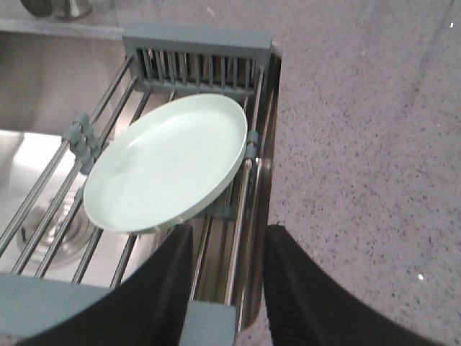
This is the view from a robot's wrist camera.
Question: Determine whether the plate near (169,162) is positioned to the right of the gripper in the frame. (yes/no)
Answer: no

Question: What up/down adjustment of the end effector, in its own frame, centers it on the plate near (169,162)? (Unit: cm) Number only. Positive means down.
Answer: 6.8

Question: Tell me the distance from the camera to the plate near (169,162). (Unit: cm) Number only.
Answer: 37.7

